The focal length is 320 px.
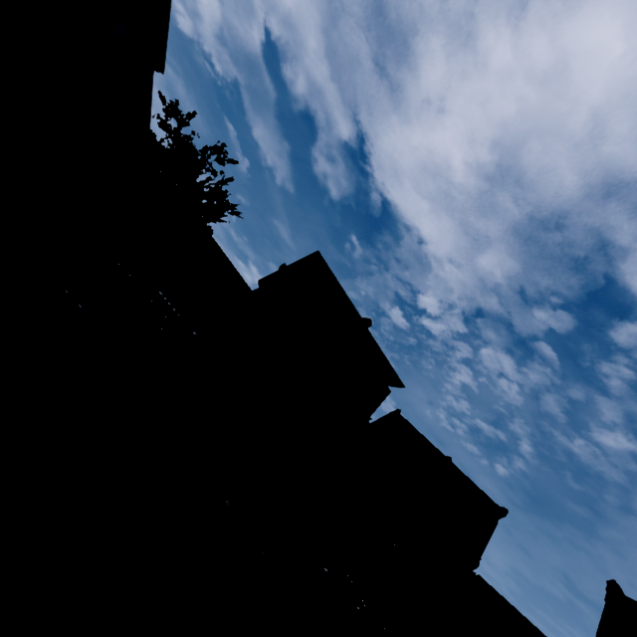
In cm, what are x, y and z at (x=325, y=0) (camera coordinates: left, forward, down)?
(-182, 7762, -7750)

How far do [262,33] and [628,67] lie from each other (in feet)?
295

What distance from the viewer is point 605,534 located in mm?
79000

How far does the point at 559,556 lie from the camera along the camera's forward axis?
260 feet

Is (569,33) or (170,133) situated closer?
(170,133)

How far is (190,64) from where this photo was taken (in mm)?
76000

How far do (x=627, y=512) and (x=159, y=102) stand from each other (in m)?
152

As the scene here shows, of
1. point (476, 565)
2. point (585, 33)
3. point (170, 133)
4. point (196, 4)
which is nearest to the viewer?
point (170, 133)

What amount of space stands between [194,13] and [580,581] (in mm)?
162089

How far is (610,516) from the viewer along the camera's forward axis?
3147 inches

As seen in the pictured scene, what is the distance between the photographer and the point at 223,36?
250ft

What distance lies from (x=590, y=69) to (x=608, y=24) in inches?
341

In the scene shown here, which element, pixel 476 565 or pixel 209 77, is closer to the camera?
pixel 476 565

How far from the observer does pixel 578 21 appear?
7719 centimetres

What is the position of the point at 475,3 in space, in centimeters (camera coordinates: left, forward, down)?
(-3876, 7875, -7789)

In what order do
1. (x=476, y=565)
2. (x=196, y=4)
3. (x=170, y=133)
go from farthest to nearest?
(x=196, y=4), (x=476, y=565), (x=170, y=133)

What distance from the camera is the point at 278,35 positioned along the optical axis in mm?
78812

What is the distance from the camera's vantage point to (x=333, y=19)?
7944 cm

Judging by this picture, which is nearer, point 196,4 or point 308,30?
point 196,4

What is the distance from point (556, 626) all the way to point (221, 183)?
378 ft

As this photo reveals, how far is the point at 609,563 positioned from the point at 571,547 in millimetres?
7757

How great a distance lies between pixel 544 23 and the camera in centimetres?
7869

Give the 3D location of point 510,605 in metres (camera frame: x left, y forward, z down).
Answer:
(-12.20, 20.28, 18.28)
